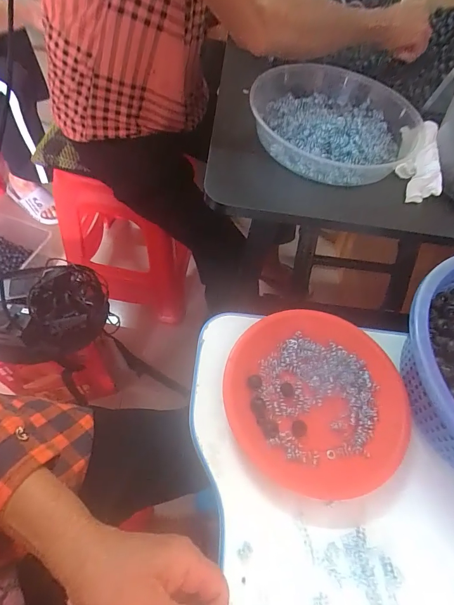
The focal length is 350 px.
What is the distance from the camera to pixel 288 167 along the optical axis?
452 mm

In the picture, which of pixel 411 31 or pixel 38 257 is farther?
pixel 38 257

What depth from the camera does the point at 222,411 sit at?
0.381 m

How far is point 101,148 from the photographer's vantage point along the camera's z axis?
2.257 ft

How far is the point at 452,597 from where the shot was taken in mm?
305

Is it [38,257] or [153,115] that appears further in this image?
[38,257]

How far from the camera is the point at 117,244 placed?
1.292 m

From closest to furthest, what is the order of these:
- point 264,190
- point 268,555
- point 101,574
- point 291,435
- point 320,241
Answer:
point 101,574 < point 268,555 < point 291,435 < point 264,190 < point 320,241

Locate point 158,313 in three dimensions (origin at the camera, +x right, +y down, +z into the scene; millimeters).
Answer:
(-211, 34, 1089)

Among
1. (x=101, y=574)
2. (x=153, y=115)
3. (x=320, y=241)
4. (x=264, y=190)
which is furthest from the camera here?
(x=153, y=115)

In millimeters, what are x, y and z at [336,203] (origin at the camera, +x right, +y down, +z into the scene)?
(154, -139, 496)

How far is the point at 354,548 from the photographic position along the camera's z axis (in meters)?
0.321

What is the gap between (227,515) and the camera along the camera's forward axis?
0.324m

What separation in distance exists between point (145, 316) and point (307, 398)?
0.788m

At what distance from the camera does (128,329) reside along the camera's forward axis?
3.642ft

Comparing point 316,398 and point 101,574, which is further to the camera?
point 316,398

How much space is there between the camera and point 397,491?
0.345m

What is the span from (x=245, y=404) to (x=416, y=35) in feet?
2.130

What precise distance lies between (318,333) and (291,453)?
142mm

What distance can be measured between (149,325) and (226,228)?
0.462m

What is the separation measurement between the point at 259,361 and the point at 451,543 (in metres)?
0.242

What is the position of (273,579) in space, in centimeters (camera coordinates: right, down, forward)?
(4.0, 23.8, 30.3)

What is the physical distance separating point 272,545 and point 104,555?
151 millimetres
